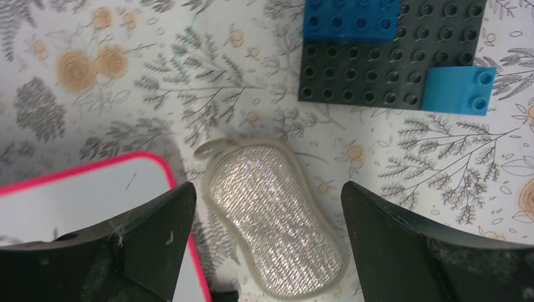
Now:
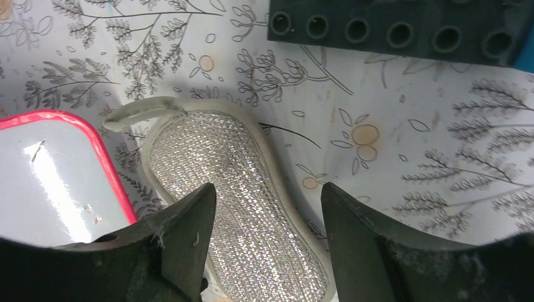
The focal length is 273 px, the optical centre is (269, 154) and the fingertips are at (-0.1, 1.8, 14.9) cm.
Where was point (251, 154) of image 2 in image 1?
[287, 171]
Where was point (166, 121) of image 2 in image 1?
[226, 154]
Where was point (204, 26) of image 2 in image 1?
[252, 95]
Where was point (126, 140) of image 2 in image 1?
[177, 176]
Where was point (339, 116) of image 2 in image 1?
[338, 143]
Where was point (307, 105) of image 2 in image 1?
[319, 138]
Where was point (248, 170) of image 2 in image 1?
[285, 183]
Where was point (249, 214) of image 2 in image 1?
[286, 217]
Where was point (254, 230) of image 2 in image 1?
[289, 230]
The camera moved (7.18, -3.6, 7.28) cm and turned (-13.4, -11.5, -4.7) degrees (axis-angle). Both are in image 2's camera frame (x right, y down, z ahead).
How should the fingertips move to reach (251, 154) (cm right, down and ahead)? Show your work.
In image 1: (287, 171)
Lens distortion: small
Without the rotation = (287, 171) rotated by (13.4, 11.5, 4.7) degrees = (345, 110)
Disparity in x = 345 - 251 = 94 px
Pixels from centre = 345 - 269 = 76 px
Depth = (focal length · move right - pixels from centre · move ahead) / disparity = (273 · 7.18 - 76 · 7.28) / 94 = (1960.14 - 553.28) / 94 = 1406.86 / 94 = 15.0 cm
Right of the camera = (x - centre x) · depth / focal length = (251 - 269) · 15.0 / 273 = -1.0 cm
Down from the camera = (y - centre y) · depth / focal length = (154 - 154) · 15.0 / 273 = 0.0 cm
Offset = (right, down, depth) - fingertips = (-1.0, 0.0, 15.0) - (-0.1, 1.8, 14.9) = (-0.9, -1.8, 0.1) cm
Is that point where the fingertips would close? maybe
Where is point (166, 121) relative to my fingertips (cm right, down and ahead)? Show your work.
In image 1: (226, 154)
Lens distortion: small
Without the rotation = (226, 154) rotated by (13.4, 11.5, 4.7) degrees = (284, 88)
Disparity in x = 284 - 166 = 118 px
Pixels from centre = 284 - 269 = 15 px
Depth = (focal length · move right - pixels from centre · move ahead) / disparity = (273 · 7.18 - 15 · 7.28) / 118 = (1960.14 - 109.2) / 118 = 1850.94 / 118 = 15.7 cm
Right of the camera = (x - centre x) · depth / focal length = (166 - 269) · 15.7 / 273 = -5.9 cm
Down from the camera = (y - centre y) · depth / focal length = (121 - 154) · 15.7 / 273 = -1.9 cm
Offset = (right, down, depth) - fingertips = (-5.9, -1.9, 15.7) - (-0.1, 1.8, 14.9) = (-5.8, -3.7, 0.8) cm
Is that point where the fingertips would close? no
